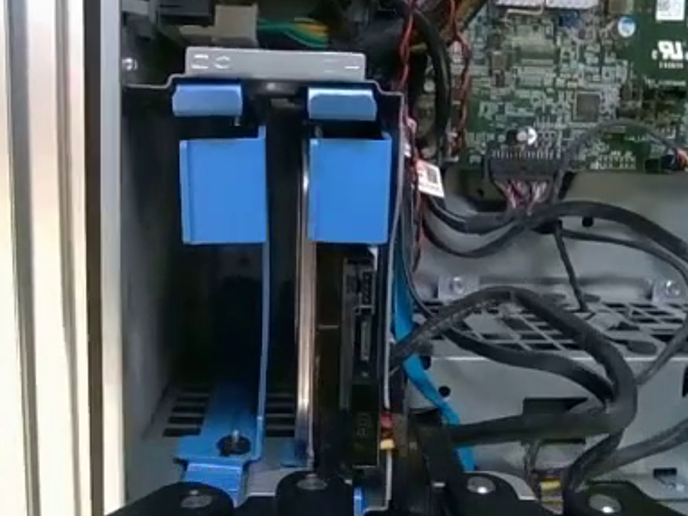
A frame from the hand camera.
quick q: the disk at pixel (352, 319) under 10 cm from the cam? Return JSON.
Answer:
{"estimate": false}
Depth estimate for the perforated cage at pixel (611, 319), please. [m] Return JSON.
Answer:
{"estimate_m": 0.302}
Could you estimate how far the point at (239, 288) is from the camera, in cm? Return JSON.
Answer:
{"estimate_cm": 33.0}
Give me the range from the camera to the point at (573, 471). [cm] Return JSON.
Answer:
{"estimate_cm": 24.4}
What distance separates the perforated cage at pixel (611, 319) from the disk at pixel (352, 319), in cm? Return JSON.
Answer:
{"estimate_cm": 15.8}
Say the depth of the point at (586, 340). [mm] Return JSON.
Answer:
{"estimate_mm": 253}
